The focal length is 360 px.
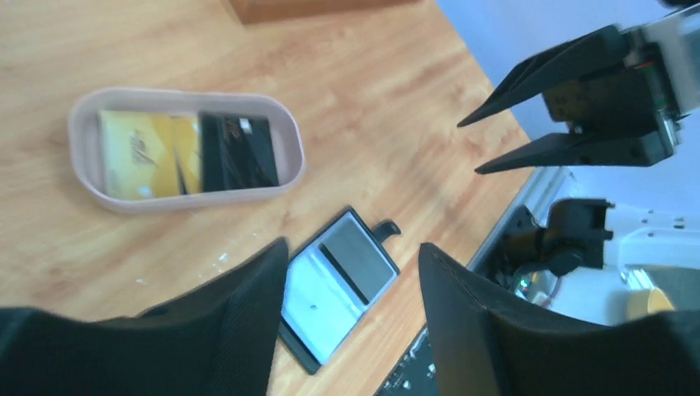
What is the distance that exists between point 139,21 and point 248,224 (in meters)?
0.239

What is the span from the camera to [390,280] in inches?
16.29

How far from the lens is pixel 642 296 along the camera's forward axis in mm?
667

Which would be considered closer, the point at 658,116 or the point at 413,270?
the point at 658,116

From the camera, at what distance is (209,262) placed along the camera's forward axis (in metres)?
0.332

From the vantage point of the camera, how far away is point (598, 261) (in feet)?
1.404

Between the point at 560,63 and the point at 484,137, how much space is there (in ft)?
1.272

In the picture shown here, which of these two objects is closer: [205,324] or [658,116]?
[205,324]

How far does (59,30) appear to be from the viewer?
0.323 m

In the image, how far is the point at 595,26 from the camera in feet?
1.928

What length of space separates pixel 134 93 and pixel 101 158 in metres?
0.062

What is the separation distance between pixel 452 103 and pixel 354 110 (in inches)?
8.05

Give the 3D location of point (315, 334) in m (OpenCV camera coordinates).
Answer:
(-0.040, 0.131, 0.351)

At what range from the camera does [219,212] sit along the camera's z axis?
35.0 centimetres

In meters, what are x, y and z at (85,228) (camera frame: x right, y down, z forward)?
(-0.223, 0.022, 0.290)

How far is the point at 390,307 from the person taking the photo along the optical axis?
0.417m

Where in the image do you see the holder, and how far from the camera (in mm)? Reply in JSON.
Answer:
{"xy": [338, 285], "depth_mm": 382}

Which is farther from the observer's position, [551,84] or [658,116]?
[551,84]
